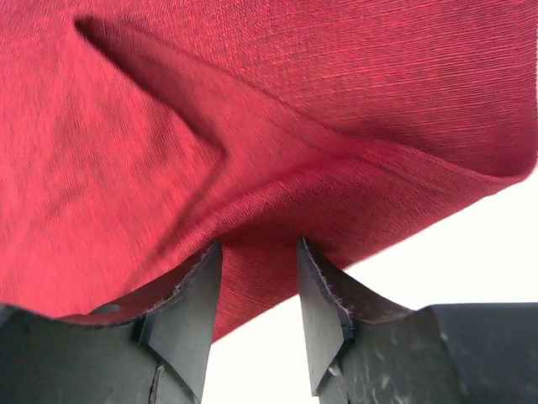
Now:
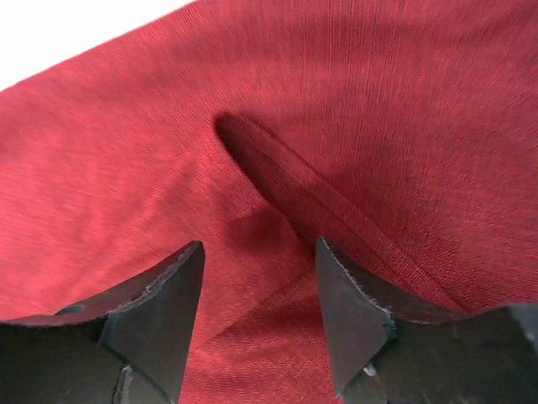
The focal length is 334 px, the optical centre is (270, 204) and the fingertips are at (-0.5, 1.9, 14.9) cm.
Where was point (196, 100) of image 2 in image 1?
[50, 3]
